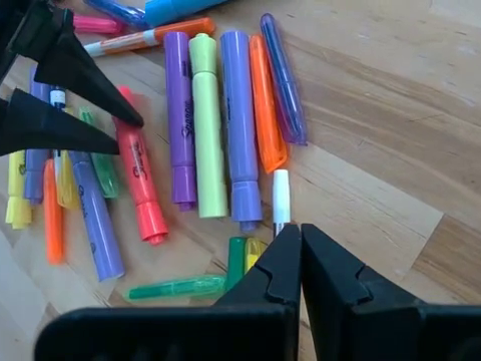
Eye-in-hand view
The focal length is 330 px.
The width across the green marker @ (210, 182) works out to 0.6 inches.
Lengthwise, the green marker @ (210, 182) comes in at around 4.7 inches.
